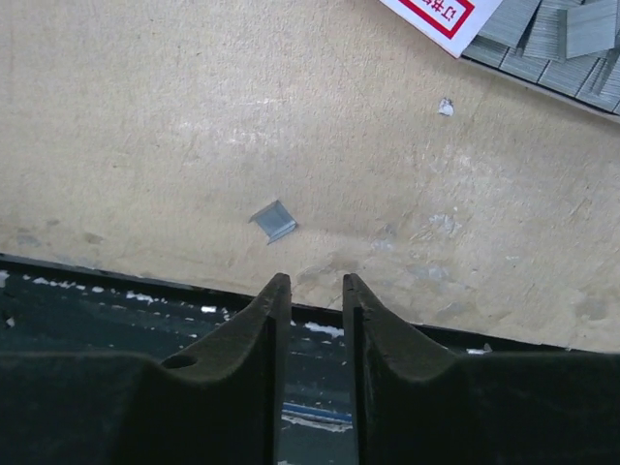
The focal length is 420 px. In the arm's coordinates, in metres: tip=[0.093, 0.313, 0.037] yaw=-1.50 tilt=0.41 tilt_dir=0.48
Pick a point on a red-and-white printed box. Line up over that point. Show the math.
Red-and-white printed box: at (450, 19)
Going straight down, the gripper lands at: (329, 239)
Error right in the image ≈ 0.035 m
Error up in the image ≈ 0.083 m
Image right, in the arm's axes = (cos(yaw), sin(yaw)) = (cos(-1.50), sin(-1.50)) = (0.071, -0.997)
Image up, in the arm's axes = (-sin(yaw), cos(yaw)) = (0.997, 0.071)
Move = error right * image right + error up * image up = 0.035 * (0.071, -0.997) + 0.083 * (0.997, 0.071) = (0.085, -0.029) m
Target = tip + move = (0.093, 0.313) + (0.085, -0.029) = (0.178, 0.284) m
Length of the move = sqrt(0.085^2 + (-0.029)^2) = 0.090 m
Lined up to begin with (within 0.02 m)? 0.090 >= 0.02, so no
